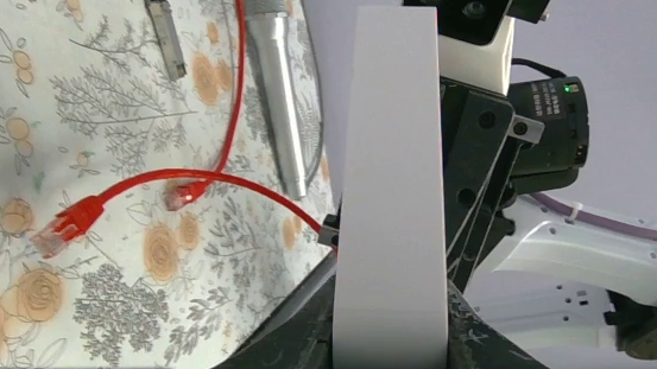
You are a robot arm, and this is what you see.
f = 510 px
Input: which way to nudge the arm for the flowery cloth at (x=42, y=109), left or right
Output: Left
Input: Along the approach axis, how far is the flowery cloth ahead of the jaws? I need it in inches. Round it.
Output: 5 in
